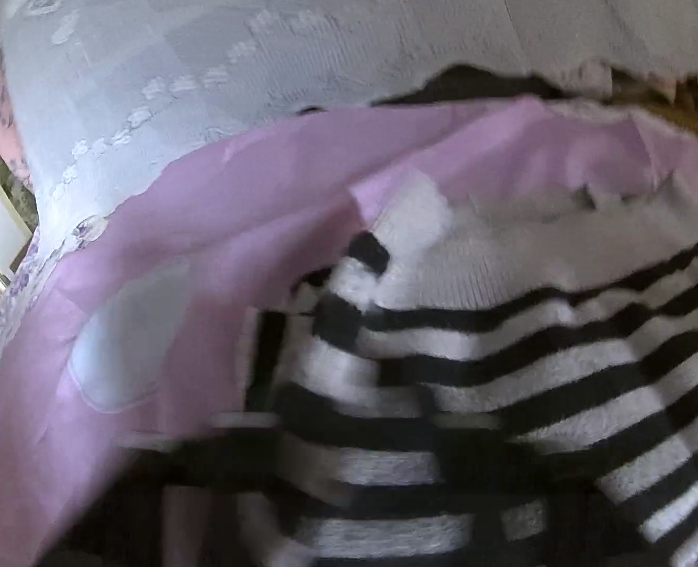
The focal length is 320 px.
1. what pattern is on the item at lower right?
It has alternating black and whitish stripes.
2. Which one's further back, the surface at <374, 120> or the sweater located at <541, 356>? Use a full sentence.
Comparing how far the surface at <374, 120> and the sweater located at <541, 356> are from the camera, the farther is the surface at <374, 120>.
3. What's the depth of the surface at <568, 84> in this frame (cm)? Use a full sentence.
The surface at <568, 84> sits 30.7 cm from the camera.
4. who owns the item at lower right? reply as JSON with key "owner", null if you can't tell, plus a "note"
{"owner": null, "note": "can't tell ownership from the photo"}
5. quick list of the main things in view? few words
knit sweater, pinkish-purple cloth, pale textured bedding
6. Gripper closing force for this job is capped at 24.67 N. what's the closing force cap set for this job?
The closing force is capped at 24.67 N.
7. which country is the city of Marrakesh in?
Marrakesh is in Morocco.
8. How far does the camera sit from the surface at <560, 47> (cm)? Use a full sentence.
From the lens, the surface at <560, 47> is about 27.4 cm away.
